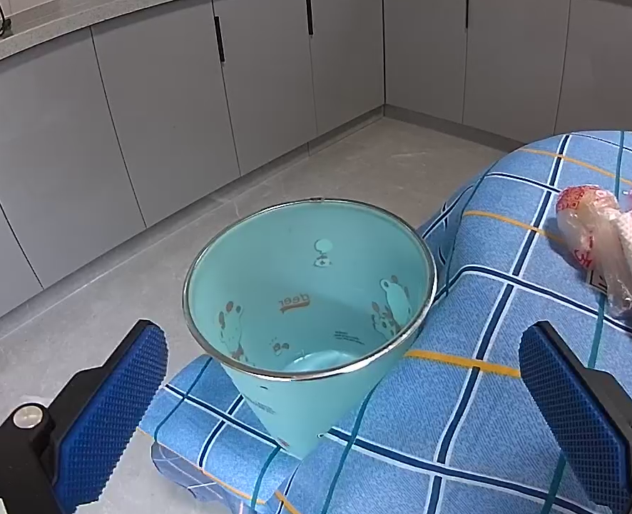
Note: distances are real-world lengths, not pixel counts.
- How far is the point at (600, 456) to the point at (308, 477)? Reply in plain English.
- Straight line: 12.5 inches.
- Which one's nearer, the point at (271, 190) or the point at (304, 375)? Reply in plain English.
- Closer: the point at (304, 375)
- What's the depth of the point at (183, 138) in this frame? Reply in plain English.
- 51.0 inches.
- distance from the point at (183, 138) to the point at (271, 190)? Reply in plain English.
- Best guess: 16.6 inches.
- The point at (600, 456) vs the point at (308, 477), which is nearer the lens? Reply in plain English.
- The point at (600, 456) is closer.
